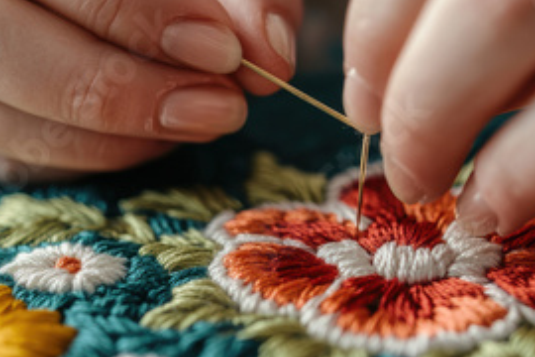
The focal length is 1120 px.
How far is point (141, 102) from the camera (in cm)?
19.6
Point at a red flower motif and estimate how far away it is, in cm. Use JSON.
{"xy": [407, 270], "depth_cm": 17.4}
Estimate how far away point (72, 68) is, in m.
0.19
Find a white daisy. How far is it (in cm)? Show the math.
Position in the image: (64, 268)
Edge pixels: (0, 268), (125, 268)
Span in the image = 125 - 0 = 125 px
Physical span ~ 2.0 cm
Distance = focal length * physical span / span in the image = 1120 * 2.0 / 125 = 17.9 cm
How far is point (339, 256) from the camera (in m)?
0.18
